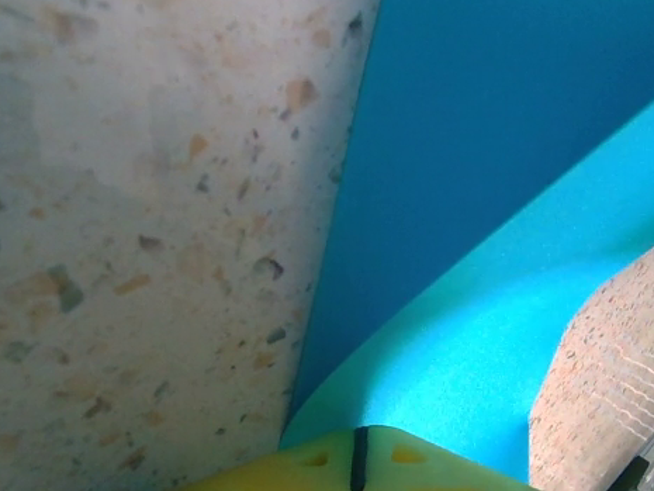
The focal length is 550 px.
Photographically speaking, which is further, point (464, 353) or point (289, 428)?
point (464, 353)

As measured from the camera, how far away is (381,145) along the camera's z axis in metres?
0.060

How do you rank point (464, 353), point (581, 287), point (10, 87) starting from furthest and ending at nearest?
point (581, 287), point (464, 353), point (10, 87)

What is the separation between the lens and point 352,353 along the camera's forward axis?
0.072 m

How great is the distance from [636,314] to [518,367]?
100 millimetres

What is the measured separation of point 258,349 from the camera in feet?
0.221

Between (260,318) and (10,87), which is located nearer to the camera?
(10,87)

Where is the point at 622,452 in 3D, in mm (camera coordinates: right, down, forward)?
(194, 136, 349)

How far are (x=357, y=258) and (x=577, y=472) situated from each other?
260 millimetres

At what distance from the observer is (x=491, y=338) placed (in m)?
0.112

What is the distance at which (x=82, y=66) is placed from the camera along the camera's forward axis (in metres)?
0.041

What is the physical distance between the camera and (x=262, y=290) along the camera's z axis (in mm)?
63

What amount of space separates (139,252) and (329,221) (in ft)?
0.076

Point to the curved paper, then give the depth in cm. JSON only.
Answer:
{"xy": [530, 127], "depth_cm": 5.8}

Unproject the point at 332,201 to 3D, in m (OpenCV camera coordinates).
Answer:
(0.001, -0.005, 0.064)

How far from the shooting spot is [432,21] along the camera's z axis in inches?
2.20

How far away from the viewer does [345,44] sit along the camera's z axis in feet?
0.182

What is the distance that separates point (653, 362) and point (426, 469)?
0.258 m
